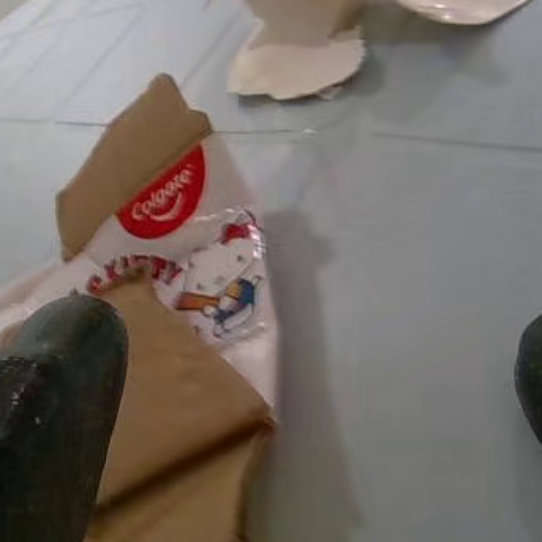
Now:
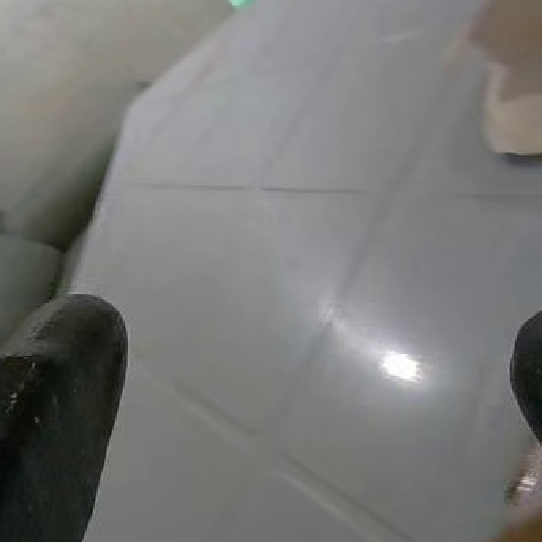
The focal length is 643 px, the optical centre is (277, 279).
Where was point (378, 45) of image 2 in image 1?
out of view
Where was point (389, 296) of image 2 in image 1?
hidden
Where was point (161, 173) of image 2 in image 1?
out of view
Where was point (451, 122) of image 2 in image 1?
[210, 67]
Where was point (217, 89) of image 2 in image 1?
[51, 29]
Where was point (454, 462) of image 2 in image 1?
hidden
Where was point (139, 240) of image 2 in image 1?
out of view
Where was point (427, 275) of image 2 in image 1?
hidden
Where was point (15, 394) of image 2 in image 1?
on the gripper
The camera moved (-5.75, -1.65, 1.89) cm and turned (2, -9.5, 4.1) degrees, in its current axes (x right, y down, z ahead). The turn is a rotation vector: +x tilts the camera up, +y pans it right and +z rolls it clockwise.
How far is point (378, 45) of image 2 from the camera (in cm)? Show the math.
Match in image 1: out of view, so can't triangulate
Depth by eye ≈ 35.8 cm
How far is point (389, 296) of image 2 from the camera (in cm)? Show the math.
Match in image 1: hidden, so can't triangulate
Depth by eye ≈ 21.1 cm
